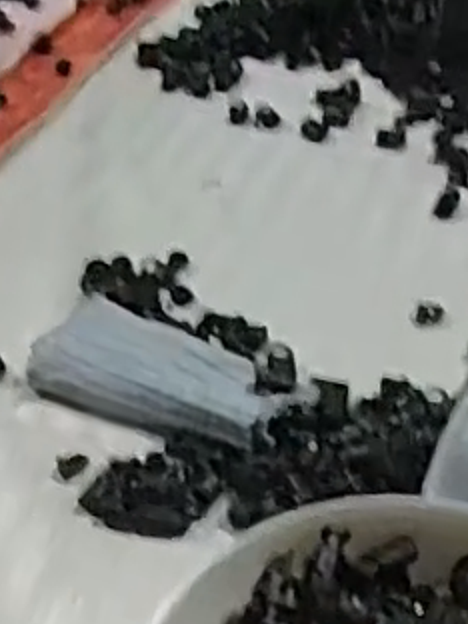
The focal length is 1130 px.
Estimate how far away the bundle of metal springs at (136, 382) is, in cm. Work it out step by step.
Edge pixels: (41, 336), (268, 418)
Physical size ≈ 11.0 cm
Size in the image = √((268 − 41)² + (418 − 336)²) = 241 px
Depth = focal length × physical size ÷ size in the image = 1130 × 11.0 ÷ 241 = 51.6 cm
